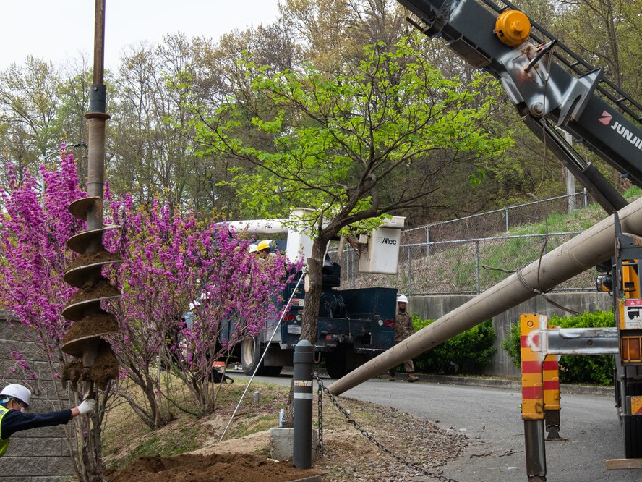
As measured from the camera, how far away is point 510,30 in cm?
947

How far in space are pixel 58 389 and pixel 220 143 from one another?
13.1ft

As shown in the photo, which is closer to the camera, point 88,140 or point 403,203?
point 88,140

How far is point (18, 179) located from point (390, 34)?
2944 cm

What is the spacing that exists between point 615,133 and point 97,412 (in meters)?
5.32

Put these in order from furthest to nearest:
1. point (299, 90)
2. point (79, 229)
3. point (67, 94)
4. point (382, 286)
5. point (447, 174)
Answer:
point (67, 94), point (447, 174), point (382, 286), point (299, 90), point (79, 229)

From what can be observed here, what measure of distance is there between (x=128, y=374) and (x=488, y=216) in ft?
67.3

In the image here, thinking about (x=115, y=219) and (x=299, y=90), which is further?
(x=299, y=90)

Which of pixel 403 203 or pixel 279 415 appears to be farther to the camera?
pixel 403 203

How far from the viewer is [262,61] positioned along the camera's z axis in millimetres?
43958

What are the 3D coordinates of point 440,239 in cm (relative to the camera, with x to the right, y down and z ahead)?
(366, -4, 3252)

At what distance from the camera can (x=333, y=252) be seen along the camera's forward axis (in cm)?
3294

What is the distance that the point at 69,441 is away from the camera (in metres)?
11.0

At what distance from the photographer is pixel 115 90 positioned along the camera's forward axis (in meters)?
44.3

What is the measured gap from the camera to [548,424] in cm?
905

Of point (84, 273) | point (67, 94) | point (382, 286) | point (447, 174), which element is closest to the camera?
point (84, 273)

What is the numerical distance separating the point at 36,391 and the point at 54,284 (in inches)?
93.5

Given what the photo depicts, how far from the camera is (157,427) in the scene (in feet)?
43.3

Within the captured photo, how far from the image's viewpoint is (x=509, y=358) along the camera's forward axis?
23412 mm

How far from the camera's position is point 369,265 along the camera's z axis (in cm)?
3013

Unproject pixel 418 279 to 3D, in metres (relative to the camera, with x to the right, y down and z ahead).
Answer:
(2.77, 1.08, 30.14)

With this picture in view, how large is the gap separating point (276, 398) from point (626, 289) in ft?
19.4

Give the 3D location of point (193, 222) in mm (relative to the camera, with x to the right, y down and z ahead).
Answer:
(-1475, -224, 12697)
